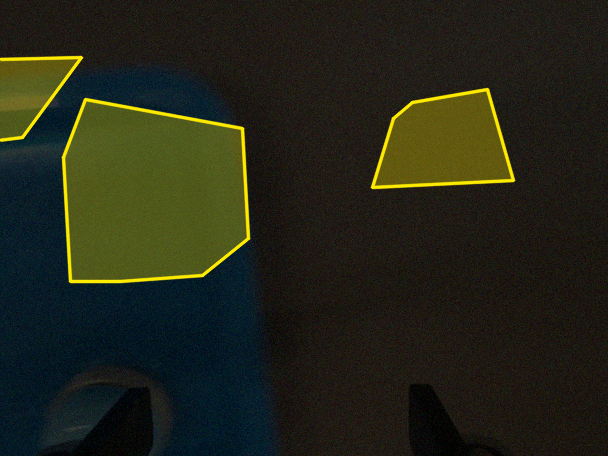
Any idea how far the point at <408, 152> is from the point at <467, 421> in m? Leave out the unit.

0.180

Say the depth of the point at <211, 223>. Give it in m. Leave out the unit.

0.210

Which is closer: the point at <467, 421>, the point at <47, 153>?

point at <47, 153>

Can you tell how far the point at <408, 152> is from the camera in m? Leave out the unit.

0.239

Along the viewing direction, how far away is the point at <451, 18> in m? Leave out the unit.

0.225

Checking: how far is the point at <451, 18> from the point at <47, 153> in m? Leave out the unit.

0.219

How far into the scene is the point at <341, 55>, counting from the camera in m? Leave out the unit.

0.225

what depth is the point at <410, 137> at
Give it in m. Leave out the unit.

0.237

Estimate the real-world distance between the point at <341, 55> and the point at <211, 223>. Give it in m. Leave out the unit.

0.108

